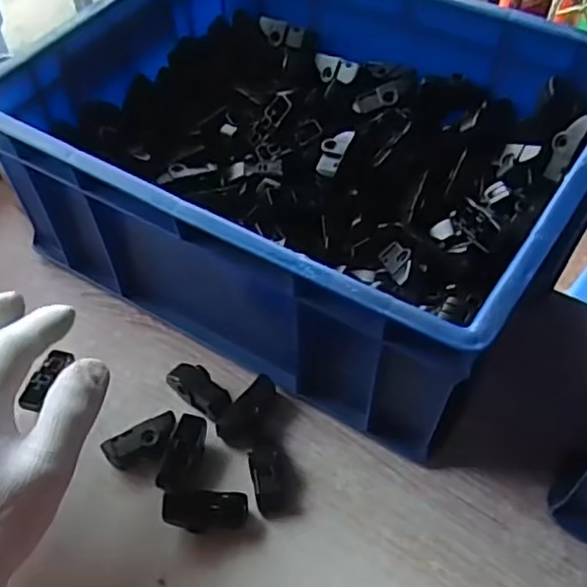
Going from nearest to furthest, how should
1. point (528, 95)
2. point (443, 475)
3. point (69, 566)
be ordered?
point (69, 566) < point (443, 475) < point (528, 95)

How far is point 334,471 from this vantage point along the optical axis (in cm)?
37.8

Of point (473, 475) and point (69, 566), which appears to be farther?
point (473, 475)

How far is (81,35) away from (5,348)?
243 mm

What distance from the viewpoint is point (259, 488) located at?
358mm

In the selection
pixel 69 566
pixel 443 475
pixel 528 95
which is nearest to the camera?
pixel 69 566

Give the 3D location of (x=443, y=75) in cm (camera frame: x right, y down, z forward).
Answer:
(10.4, -14.9, 48.8)

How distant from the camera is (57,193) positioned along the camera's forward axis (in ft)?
1.383

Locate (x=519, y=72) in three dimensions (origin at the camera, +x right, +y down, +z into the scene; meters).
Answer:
(0.149, -0.143, 0.464)

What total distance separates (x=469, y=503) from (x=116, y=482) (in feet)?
0.680

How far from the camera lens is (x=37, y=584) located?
1.085ft

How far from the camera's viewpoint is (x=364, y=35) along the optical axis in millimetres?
511

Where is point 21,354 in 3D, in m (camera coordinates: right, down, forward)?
(-0.134, 0.030, 0.316)

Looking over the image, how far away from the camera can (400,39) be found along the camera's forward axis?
19.60 inches

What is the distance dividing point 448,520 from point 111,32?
388 millimetres

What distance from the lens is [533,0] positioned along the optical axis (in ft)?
5.874

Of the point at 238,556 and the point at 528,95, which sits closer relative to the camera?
the point at 238,556

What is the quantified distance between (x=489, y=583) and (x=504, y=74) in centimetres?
33.0

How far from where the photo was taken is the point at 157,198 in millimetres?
345

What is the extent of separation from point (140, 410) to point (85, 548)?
92mm

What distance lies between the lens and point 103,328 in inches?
17.72

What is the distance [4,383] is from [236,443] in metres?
0.140
